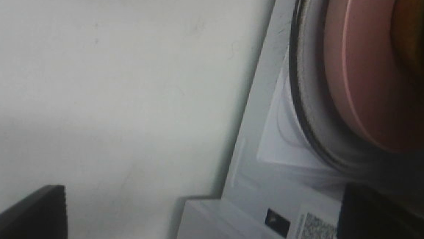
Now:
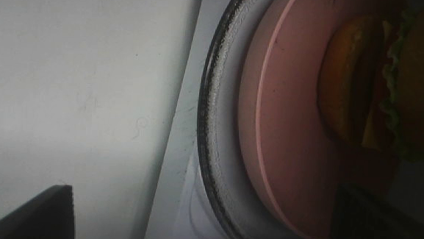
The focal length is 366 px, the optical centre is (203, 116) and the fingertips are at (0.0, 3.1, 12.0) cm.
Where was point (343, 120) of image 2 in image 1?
[415, 46]
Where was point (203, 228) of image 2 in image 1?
[287, 133]
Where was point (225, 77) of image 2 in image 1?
[314, 2]
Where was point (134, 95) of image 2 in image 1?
[231, 22]
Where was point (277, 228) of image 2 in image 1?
[349, 146]
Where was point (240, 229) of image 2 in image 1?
[319, 138]
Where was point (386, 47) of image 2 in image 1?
out of view
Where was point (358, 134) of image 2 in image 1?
out of view
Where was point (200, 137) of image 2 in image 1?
[292, 48]
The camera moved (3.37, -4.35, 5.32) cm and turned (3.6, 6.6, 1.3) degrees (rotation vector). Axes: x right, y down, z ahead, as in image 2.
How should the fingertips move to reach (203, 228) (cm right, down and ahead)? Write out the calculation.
Match in image 1: (287, 133)
Lens distortion: small
With the camera's turn undone = (287, 133) rotated by (-3.6, -6.6, -1.3) degrees = (244, 154)
Disparity in y = 154 - 228 = -74 px
Pixels from centre = 154 - 116 = 38 px
Depth = (focal length × move down - pixels from centre × move ahead) / disparity = (366 × (-4.35) - 38 × 5.32) / (-74) = (-1592.1 - 202.16) / (-74) = -1794.26 / (-74) = 24.2 cm
Right of the camera = (x - centre x) × depth / focal length = (203 - 203) × 24.2 / 366 = 0.0 cm
Down from the camera = (y - centre y) × depth / focal length = (228 - 116) × 24.2 / 366 = 7.4 cm
From the fingertips = (right, down, depth) - fingertips = (0.0, 7.4, 24.2) - (0.0, 3.1, 12.0) = (0.0, 4.3, 12.2) cm
Is that point where the fingertips would close? no
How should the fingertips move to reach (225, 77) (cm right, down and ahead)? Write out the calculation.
Match in image 1: (314, 2)
Lens distortion: small
With the camera's turn undone = (314, 2) rotated by (-3.6, -6.6, -1.3) degrees = (266, 28)
Disparity in y = 28 - 77 = -49 px
Pixels from centre = 28 - 116 = -88 px
Depth = (focal length × move down - pixels from centre × move ahead) / disparity = (366 × (-4.35) - (-88) × 5.32) / (-49) = (-1592.1 - (-468.16)) / (-49) = -1123.94 / (-49) = 22.9 cm
Right of the camera = (x - centre x) × depth / focal length = (225 - 203) × 22.9 / 366 = 1.4 cm
Down from the camera = (y - centre y) × depth / focal length = (77 - 116) × 22.9 / 366 = -2.4 cm
From the fingertips = (right, down, depth) - fingertips = (1.4, -2.4, 22.9) - (0.0, 3.1, 12.0) = (1.4, -5.5, 10.9) cm
Is that point where the fingertips would close? no
